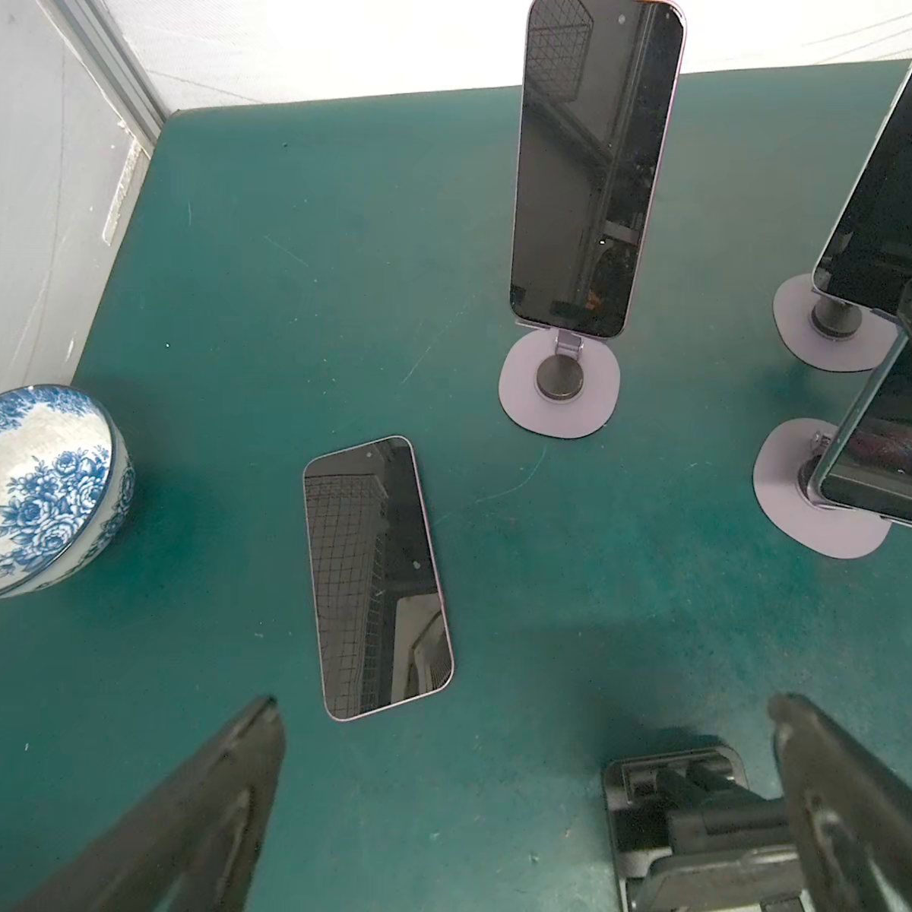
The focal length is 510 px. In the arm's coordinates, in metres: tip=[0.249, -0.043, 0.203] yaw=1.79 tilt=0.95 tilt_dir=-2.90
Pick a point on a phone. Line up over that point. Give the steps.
Phone: pixel (377, 576)
Where the gripper would land: (537, 726)
Offset right in the image ~ -0.091 m
Offset up in the image ~ 0.073 m
Image right, in the arm's axes = (cos(yaw), sin(yaw)) = (cos(1.79), sin(1.79)) = (-0.217, 0.976)
Image up, in the arm's axes = (-sin(yaw), cos(yaw)) = (-0.976, -0.217)
Move = offset right * image right + offset up * image up = -0.091 * (-0.217, 0.976) + 0.073 * (-0.976, -0.217) = (-0.052, -0.105) m
Goal = tip + move = (0.249, -0.043) + (-0.052, -0.105) = (0.197, -0.148) m
Length of the move = sqrt((-0.052)**2 + (-0.105)**2) = 0.117 m
Lined up before moving (within 0.02 m)? 0.117 >= 0.02, so no
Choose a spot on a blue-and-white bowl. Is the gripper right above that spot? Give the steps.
Blue-and-white bowl: pixel (3, 492)
Where the gripper would land: (537, 726)
Offset right in the image ~ -0.327 m
Offset up in the image ~ 0.119 m
Image right, in the arm's axes = (cos(yaw), sin(yaw)) = (cos(1.79), sin(1.79)) = (-0.217, 0.976)
Image up, in the arm's axes = (-sin(yaw), cos(yaw)) = (-0.976, -0.217)
Move = offset right * image right + offset up * image up = -0.327 * (-0.217, 0.976) + 0.119 * (-0.976, -0.217) = (-0.045, -0.345) m
Goal = tip + move = (0.249, -0.043) + (-0.045, -0.345) = (0.204, -0.388) m
Length of the move = sqrt((-0.045)**2 + (-0.345)**2) = 0.348 m
Lined up (within 0.02 m)? 0.348 >= 0.02, so no
